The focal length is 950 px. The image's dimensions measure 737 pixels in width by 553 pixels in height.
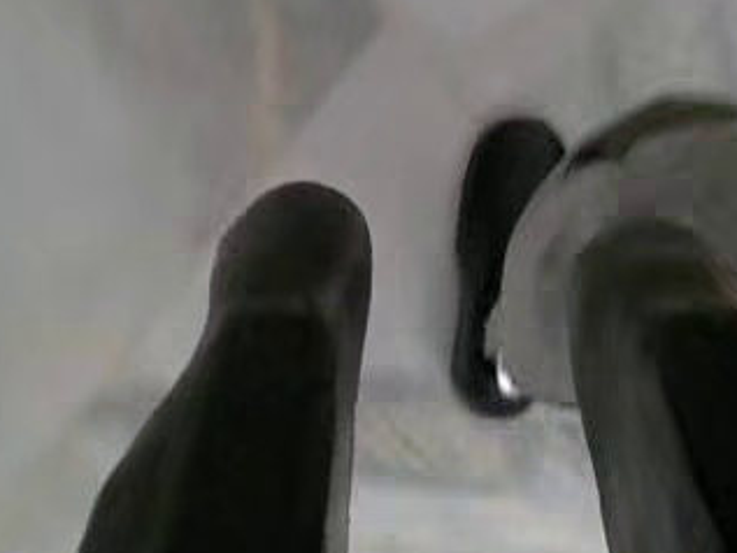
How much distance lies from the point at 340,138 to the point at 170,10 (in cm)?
14.4

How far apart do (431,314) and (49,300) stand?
263mm

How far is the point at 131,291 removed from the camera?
25.95 inches

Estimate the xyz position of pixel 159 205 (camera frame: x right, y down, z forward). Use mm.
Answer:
(-142, -49, 651)

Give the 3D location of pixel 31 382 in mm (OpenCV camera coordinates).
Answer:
(-233, 72, 670)

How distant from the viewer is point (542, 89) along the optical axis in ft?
2.092

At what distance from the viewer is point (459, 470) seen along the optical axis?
663 millimetres

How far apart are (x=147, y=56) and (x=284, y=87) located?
95mm

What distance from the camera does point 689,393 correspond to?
2.71 inches

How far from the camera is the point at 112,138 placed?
64.7cm

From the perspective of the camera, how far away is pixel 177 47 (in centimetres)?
63.9

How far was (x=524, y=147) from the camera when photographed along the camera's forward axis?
627 millimetres

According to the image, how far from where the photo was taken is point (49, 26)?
2.104 ft

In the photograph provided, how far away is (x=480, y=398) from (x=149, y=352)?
23.0cm

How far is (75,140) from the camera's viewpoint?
64.9cm

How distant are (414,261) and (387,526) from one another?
0.606ft

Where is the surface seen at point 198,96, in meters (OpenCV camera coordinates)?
(-0.115, -0.123, 0.642)
